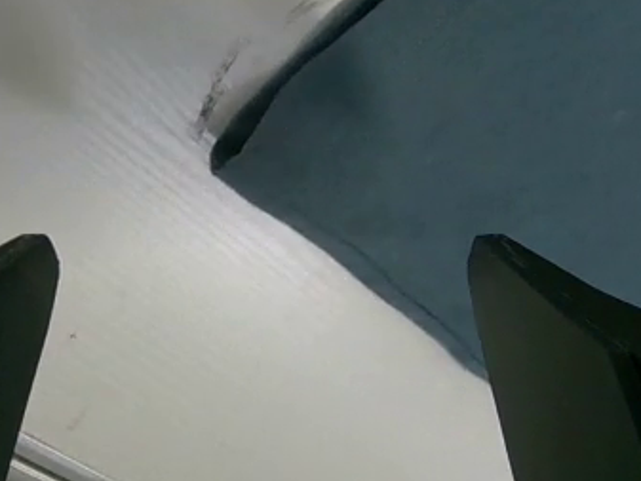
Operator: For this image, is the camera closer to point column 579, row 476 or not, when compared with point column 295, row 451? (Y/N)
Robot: Y
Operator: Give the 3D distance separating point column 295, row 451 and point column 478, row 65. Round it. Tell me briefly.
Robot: Somewhere around 14 cm.
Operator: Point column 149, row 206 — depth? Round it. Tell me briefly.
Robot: Close to 19 cm.
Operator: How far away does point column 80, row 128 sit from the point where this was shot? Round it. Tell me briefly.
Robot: Depth: 17 cm.
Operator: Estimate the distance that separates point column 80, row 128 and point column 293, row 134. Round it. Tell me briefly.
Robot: Estimated: 5 cm.
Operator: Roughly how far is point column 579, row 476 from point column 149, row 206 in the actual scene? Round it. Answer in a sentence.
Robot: They're about 12 cm apart.
